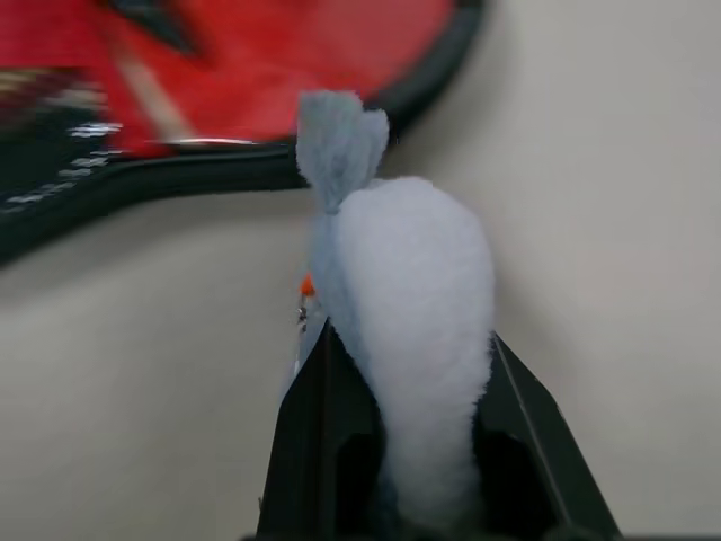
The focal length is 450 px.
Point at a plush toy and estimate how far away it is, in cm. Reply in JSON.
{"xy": [401, 269], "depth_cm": 6.3}
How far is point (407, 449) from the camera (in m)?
0.060
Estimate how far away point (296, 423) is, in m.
0.061
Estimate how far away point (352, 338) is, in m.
0.067
